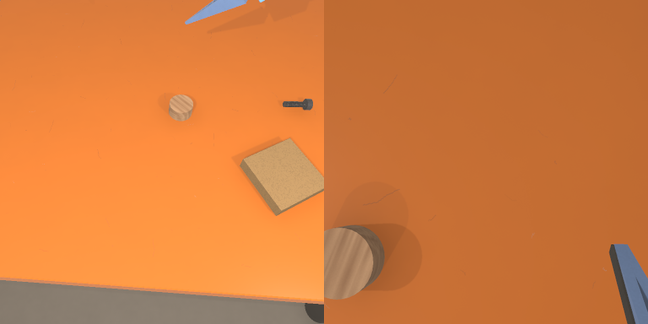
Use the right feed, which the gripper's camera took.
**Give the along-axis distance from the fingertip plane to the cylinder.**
79 mm

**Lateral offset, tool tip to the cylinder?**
89 mm to the left

